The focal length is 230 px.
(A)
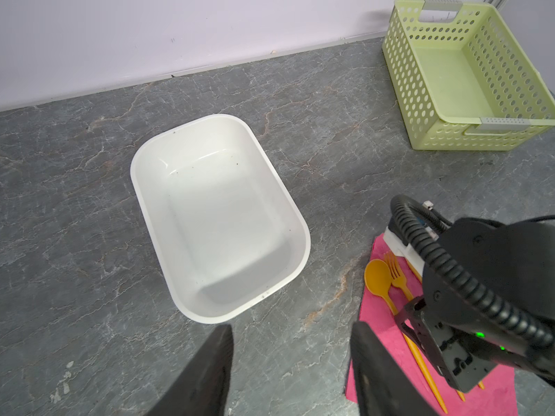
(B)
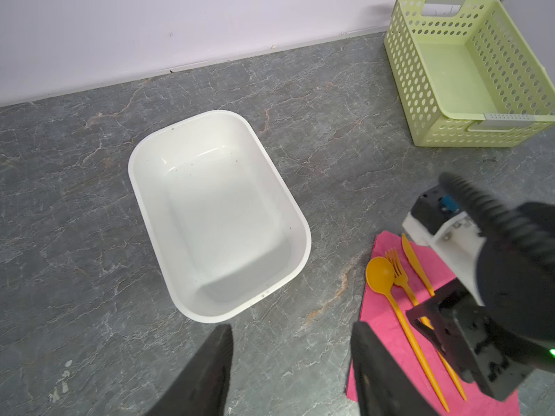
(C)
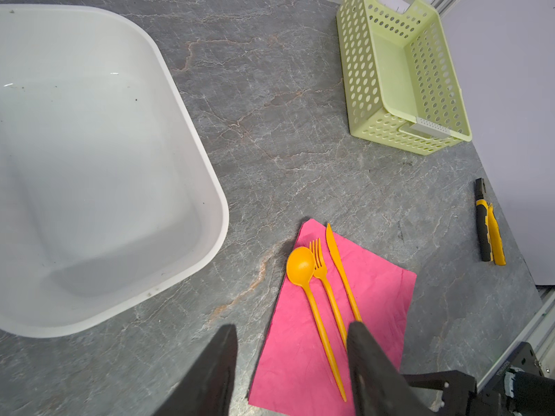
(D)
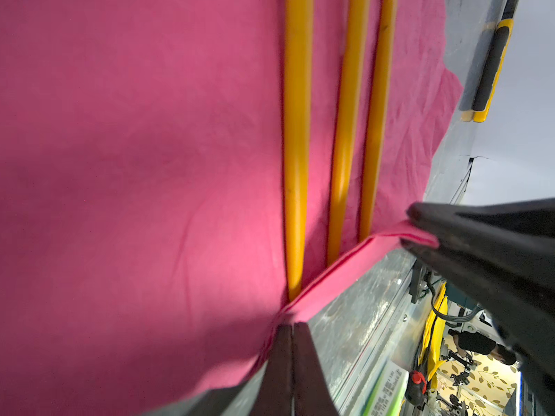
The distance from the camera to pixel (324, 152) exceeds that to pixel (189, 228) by 30 millimeters.
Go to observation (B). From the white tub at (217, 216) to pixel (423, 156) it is 356 millimeters.
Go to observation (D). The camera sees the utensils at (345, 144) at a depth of 84 millimeters.
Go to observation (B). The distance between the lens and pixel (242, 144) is 359 millimeters.
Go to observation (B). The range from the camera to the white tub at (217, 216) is 343 millimeters.
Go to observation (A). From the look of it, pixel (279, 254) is 328 millimeters from the camera.
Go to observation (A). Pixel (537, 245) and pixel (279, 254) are 259 millimeters apart.
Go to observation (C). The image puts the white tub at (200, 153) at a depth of 220 millimeters.
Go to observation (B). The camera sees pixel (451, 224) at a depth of 192 millimeters.
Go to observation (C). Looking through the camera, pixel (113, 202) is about 241 millimeters away.
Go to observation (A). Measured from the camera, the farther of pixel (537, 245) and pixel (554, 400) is pixel (554, 400).
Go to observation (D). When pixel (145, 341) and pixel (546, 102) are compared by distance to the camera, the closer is pixel (145, 341).
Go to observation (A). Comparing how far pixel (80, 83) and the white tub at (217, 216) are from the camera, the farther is pixel (80, 83).
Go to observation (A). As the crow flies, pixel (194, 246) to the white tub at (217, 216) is 50 millimeters.
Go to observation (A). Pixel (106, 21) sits 387 millimeters from the camera.
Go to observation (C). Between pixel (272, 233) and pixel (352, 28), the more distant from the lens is pixel (352, 28).
